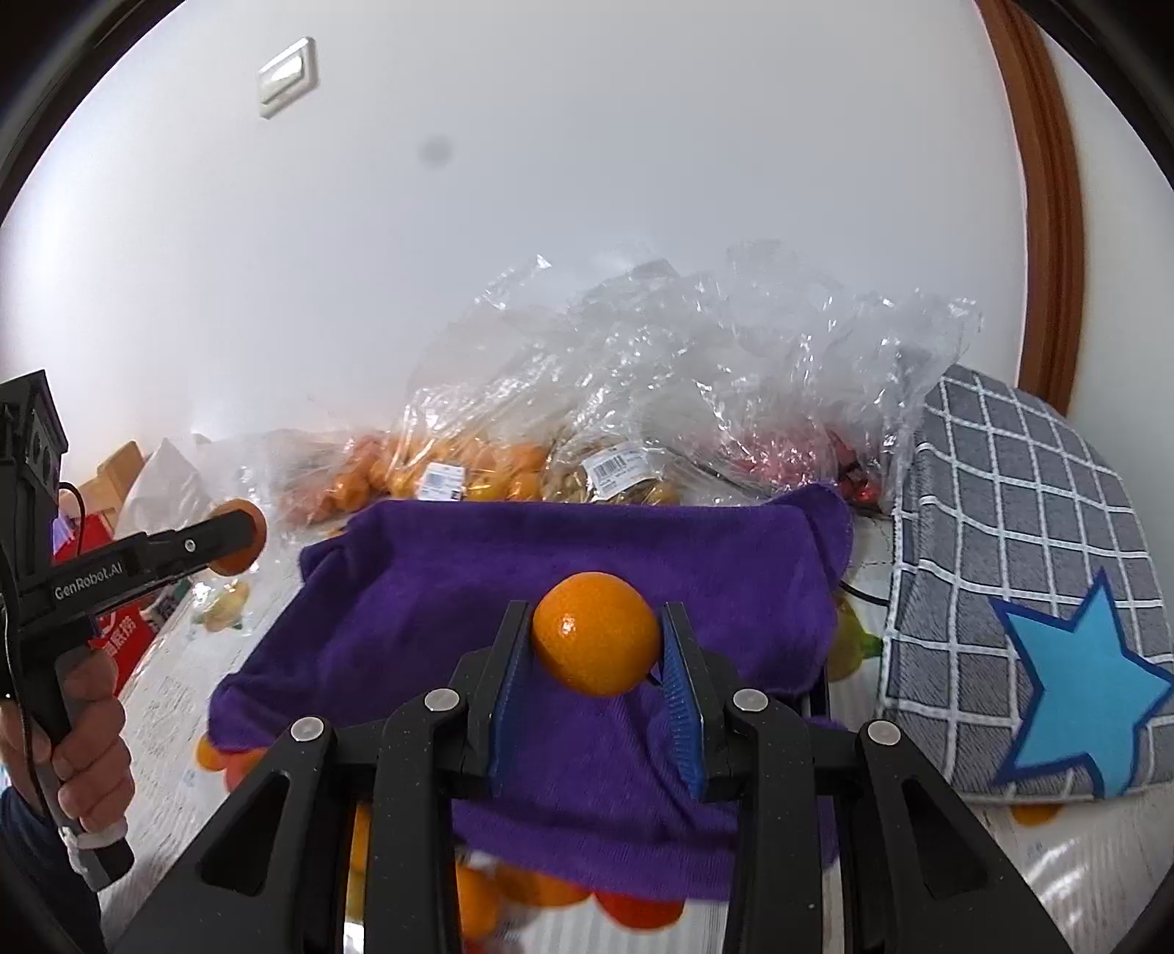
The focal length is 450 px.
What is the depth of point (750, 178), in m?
0.311
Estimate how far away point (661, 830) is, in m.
0.151
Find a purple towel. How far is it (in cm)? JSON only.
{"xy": [417, 584], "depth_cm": 31.1}
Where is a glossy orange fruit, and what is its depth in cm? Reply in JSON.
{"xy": [596, 634], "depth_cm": 10.7}
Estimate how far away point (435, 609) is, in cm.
28.7
